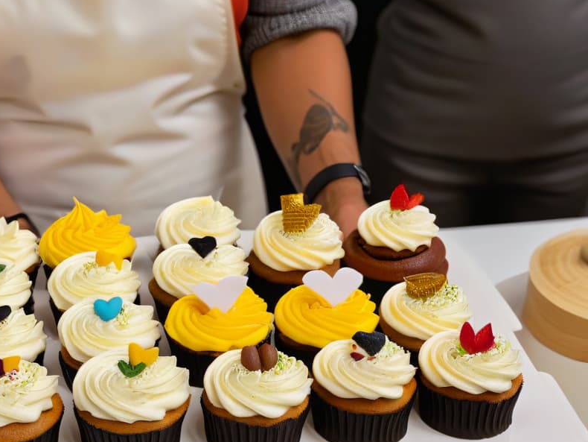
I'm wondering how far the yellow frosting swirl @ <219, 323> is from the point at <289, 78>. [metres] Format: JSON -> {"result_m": 0.310}
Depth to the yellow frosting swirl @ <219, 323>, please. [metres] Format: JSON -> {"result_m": 0.891}
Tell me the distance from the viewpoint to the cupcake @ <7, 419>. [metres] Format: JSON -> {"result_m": 0.817}
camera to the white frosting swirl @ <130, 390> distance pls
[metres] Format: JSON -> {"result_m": 0.828}
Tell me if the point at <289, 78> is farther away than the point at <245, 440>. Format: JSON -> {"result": true}
